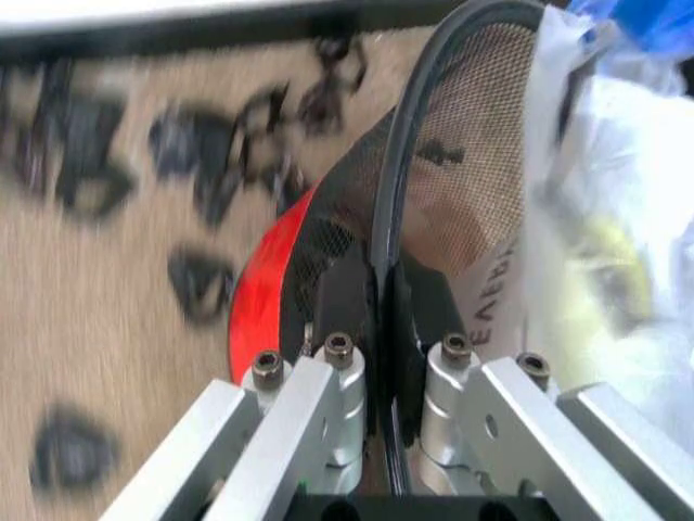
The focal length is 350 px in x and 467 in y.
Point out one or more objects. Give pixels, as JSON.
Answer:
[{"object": "mesh bin", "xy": [455, 206]}, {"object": "bag", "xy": [613, 217]}]

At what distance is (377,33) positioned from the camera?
0.458 meters

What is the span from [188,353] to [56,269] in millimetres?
132

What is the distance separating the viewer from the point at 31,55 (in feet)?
1.028

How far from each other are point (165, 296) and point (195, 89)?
0.562 ft

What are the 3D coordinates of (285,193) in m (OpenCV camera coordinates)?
(-0.068, -0.059, 0.407)

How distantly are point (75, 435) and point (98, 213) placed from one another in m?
0.157

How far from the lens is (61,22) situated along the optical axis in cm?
29.5

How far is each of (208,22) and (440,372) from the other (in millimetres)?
365

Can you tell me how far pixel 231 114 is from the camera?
39.5cm

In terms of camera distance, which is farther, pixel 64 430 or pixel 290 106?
pixel 290 106

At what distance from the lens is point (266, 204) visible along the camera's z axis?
1.307 feet

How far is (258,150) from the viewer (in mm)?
402

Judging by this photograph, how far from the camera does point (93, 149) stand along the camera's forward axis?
0.349 m

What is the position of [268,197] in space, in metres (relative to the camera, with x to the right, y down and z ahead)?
(-0.087, -0.055, 0.400)

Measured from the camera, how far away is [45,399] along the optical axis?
12.43 inches
